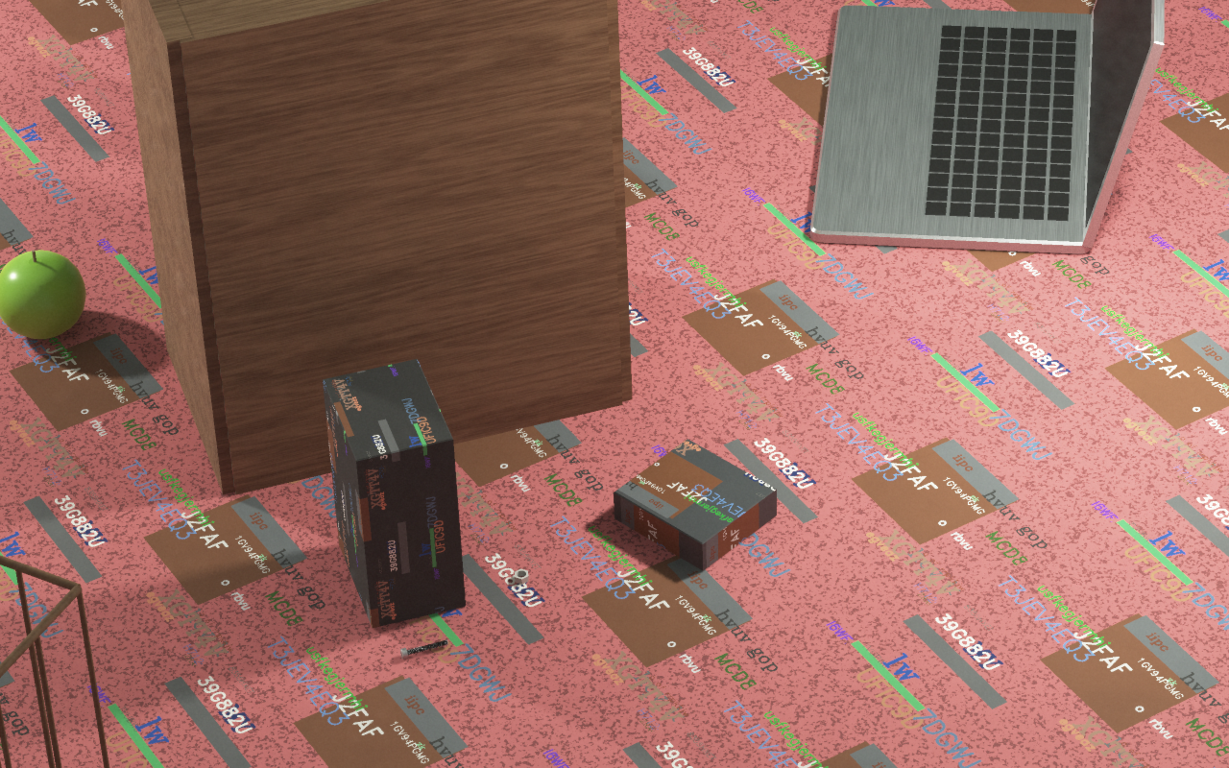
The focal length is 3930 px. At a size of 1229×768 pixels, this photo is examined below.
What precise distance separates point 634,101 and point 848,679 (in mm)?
707

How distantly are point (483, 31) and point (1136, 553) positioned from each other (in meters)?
0.590

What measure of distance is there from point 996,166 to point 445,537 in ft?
2.123

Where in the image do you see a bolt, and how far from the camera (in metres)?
(420, 649), 2.709 metres

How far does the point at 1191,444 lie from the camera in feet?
9.386

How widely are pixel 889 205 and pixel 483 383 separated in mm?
404

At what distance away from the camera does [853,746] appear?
262.9cm

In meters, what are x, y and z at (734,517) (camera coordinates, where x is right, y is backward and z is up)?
(0.085, -2.773, -0.095)

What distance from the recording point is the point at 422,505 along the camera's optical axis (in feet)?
8.791

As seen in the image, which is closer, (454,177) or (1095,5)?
(454,177)

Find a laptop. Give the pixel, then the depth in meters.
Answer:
[980, 124], 3.158 meters

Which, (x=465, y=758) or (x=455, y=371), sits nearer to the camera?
(x=465, y=758)

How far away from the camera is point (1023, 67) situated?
126.64 inches

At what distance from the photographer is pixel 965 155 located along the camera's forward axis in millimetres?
3125

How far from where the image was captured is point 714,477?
2808mm

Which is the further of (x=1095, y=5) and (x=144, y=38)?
(x=1095, y=5)

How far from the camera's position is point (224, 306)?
9.002ft

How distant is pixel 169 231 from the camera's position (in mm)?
2810

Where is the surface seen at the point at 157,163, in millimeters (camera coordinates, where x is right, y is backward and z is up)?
(-324, -2787, 156)
